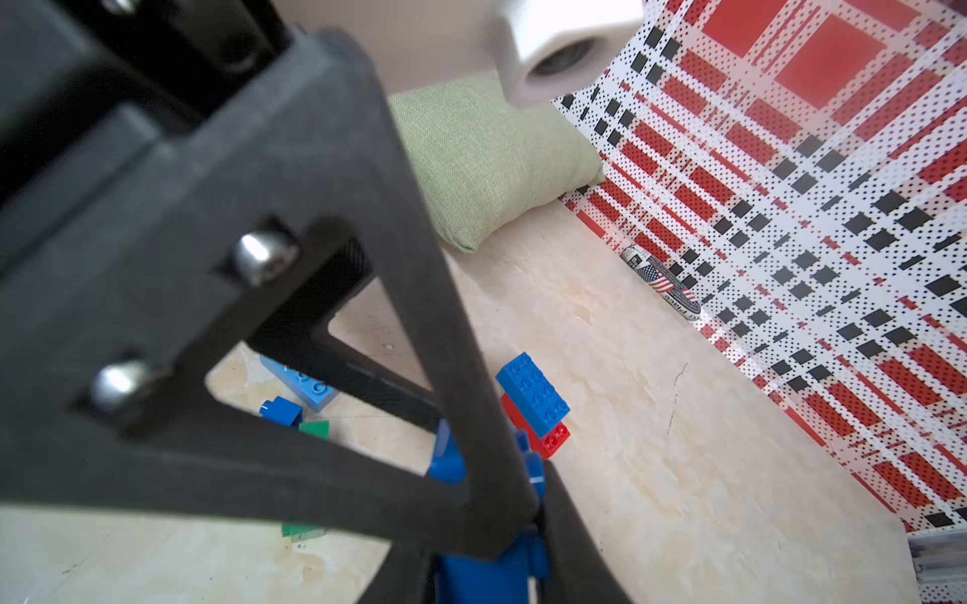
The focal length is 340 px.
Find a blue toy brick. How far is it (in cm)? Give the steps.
Position in the image: (532, 393)
Edges: (516, 407), (549, 383)
Size in the image = √((549 - 516)² + (407 - 383)²) = 41 px
Actual size ≈ 3.7 cm
Depth = focal length · actual size / size in the image = 340 · 3.7 / 41 = 30.7 cm
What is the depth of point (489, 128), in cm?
39.6
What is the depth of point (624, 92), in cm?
56.3
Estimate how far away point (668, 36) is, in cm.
49.7
